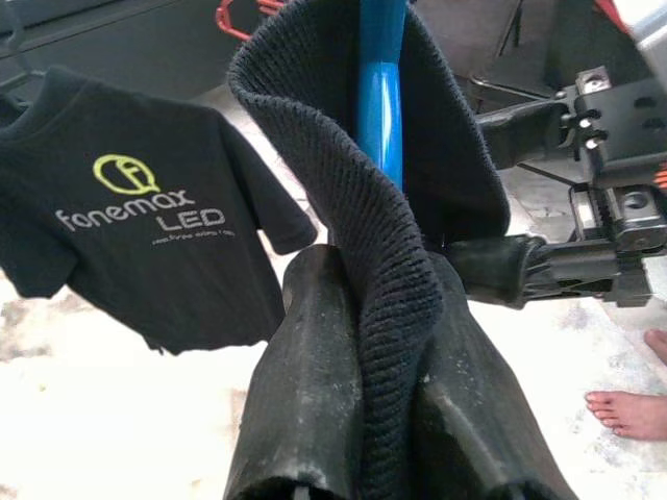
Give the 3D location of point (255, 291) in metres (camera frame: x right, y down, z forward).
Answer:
(-0.122, 0.062, 0.662)

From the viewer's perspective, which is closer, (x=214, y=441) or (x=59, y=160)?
(x=59, y=160)

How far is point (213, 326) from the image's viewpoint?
2.473ft

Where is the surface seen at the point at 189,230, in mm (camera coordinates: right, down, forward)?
(-198, -29, 575)

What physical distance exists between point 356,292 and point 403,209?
0.055 ft

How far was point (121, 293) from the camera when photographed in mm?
692

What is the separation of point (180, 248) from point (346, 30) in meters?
0.567

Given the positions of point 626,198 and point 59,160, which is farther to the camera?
point 59,160

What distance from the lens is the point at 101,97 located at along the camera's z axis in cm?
41.1

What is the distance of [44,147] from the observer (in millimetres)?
440

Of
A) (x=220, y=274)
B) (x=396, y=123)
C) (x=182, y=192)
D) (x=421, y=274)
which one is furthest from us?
(x=220, y=274)

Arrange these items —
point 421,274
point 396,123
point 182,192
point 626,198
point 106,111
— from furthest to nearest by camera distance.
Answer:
point 182,192, point 106,111, point 626,198, point 396,123, point 421,274

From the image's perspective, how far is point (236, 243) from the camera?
589mm

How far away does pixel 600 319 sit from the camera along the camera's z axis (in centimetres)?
99.3

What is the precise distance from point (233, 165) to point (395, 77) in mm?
422

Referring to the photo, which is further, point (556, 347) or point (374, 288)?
point (556, 347)

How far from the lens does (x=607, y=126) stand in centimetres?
14.0

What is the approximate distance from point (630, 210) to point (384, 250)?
11.4cm

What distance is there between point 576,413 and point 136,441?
93.7 centimetres

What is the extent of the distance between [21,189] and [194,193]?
19.6cm

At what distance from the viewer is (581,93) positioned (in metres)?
0.154

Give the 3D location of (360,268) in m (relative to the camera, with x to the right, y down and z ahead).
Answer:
(0.004, 0.003, 0.068)

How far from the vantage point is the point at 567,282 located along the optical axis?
0.143 meters
